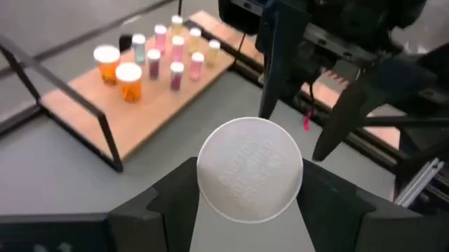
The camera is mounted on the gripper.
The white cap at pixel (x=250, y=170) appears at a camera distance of 9 cm.
